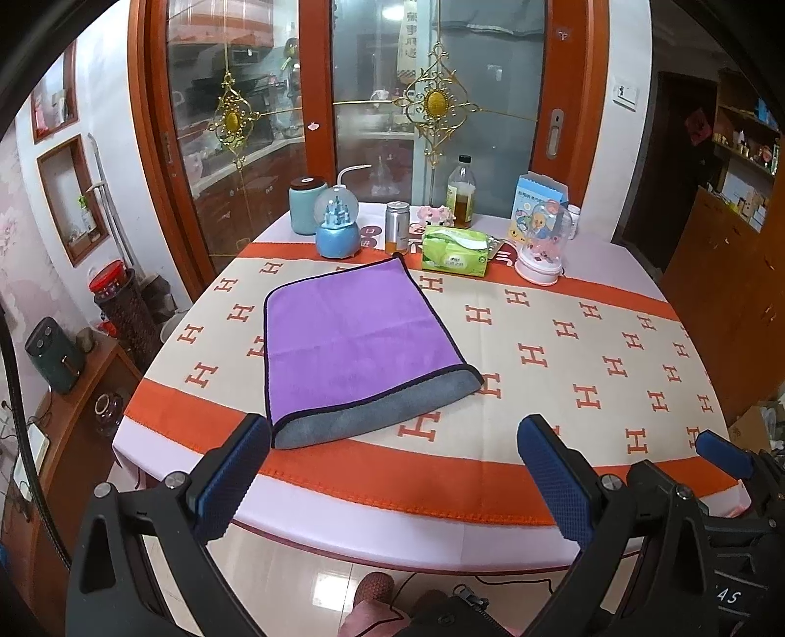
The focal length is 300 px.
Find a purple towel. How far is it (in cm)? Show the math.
Pixel: (353, 339)
Endpoints: (264, 374), (445, 327)
Size in pixels = √((445 - 264)² + (374 - 327)²) = 187 px
Real size ≈ 29.5 cm
Depth = focal length · real size / size in pixels = 300 · 29.5 / 187 = 47.3 cm
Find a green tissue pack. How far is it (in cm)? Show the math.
Pixel: (454, 253)
Endpoints: (422, 246), (488, 255)
Size in pixels = √((488 - 422)² + (255 - 246)²) = 67 px
Real size ≈ 13.3 cm
Depth = focal length · real size / size in pixels = 300 · 13.3 / 67 = 59.6 cm
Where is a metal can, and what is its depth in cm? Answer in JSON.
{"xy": [396, 227], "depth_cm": 61.4}
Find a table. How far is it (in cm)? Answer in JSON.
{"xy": [589, 353], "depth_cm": 45.8}
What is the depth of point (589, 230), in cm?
80.7
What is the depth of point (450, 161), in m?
0.800
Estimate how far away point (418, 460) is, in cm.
33.9
